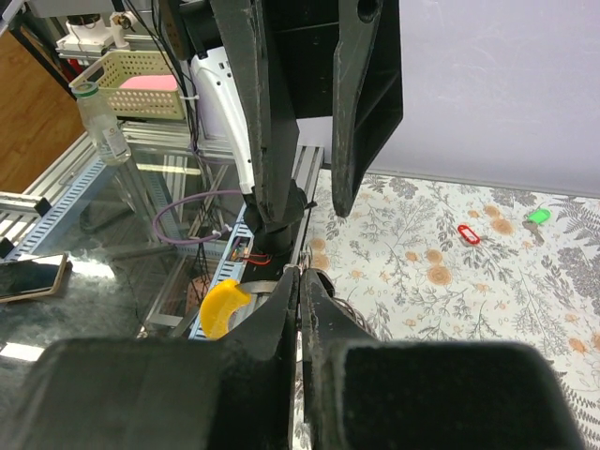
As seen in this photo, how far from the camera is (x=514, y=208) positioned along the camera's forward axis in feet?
2.333

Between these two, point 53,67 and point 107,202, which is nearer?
point 107,202

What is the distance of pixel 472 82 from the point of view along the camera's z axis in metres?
0.679

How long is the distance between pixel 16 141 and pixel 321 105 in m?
2.176

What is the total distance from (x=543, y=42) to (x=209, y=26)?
1.790 feet

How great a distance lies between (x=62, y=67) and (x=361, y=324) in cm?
158.2

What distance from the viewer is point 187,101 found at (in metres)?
0.789

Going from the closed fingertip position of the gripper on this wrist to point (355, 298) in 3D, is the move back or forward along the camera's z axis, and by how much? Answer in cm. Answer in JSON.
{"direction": "forward", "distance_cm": 42.8}

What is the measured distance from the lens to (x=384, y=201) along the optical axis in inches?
28.60

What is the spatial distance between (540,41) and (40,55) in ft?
5.368

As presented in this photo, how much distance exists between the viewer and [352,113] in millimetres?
146

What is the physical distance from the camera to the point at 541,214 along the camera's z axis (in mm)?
695

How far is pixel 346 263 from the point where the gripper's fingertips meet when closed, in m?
0.482

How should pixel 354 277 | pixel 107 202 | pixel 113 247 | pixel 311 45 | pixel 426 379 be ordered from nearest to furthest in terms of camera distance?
1. pixel 426 379
2. pixel 311 45
3. pixel 354 277
4. pixel 113 247
5. pixel 107 202

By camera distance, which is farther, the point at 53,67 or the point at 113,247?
the point at 53,67

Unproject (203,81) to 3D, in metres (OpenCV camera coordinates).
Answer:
(-0.132, -0.197, 0.484)

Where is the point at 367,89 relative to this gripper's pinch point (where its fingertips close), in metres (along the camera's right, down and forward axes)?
(0.030, -0.082, 0.017)

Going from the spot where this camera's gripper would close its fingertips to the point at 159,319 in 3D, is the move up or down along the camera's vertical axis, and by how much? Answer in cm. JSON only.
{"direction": "down", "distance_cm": 11.9}

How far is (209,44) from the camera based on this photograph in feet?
1.532

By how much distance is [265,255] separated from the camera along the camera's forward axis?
0.621 metres

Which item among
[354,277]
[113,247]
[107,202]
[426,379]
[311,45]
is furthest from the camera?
[107,202]

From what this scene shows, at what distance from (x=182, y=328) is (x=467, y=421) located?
568 mm

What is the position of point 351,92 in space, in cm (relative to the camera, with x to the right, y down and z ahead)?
(1.9, -5.4, 14.4)

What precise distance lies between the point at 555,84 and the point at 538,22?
0.123 m

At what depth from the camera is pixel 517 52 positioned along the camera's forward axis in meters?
0.627

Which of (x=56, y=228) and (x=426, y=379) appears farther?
(x=56, y=228)

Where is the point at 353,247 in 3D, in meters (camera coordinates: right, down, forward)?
(0.089, 0.033, 0.646)
